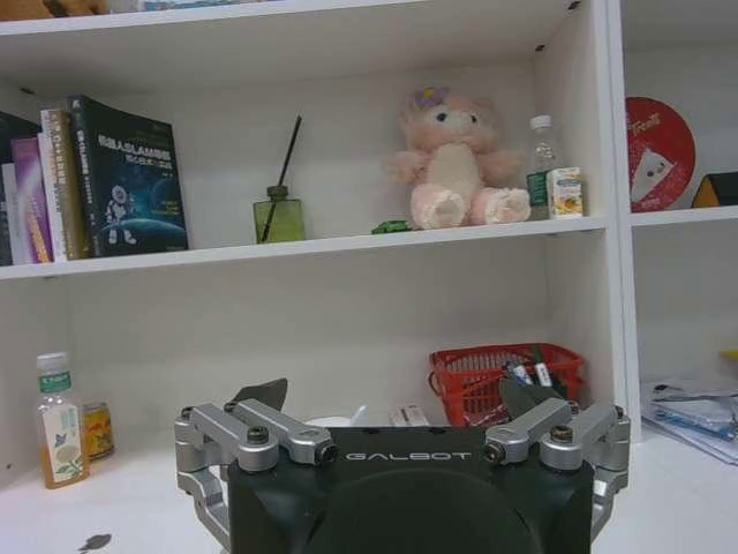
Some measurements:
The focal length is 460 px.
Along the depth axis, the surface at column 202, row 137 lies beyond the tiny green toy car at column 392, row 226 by 0.167 m.
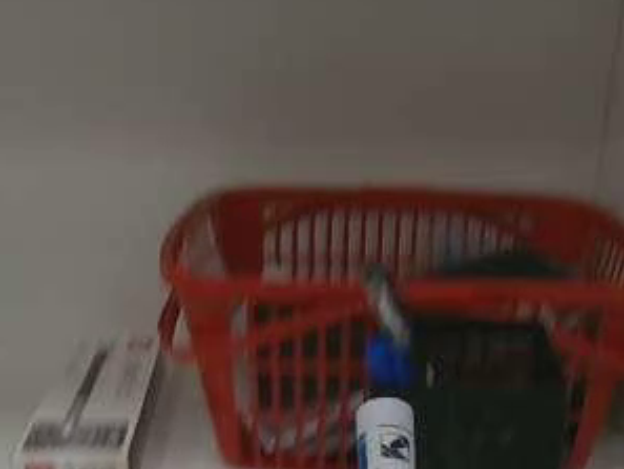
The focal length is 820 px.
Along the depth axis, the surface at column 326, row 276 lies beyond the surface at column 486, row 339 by 0.198 m.
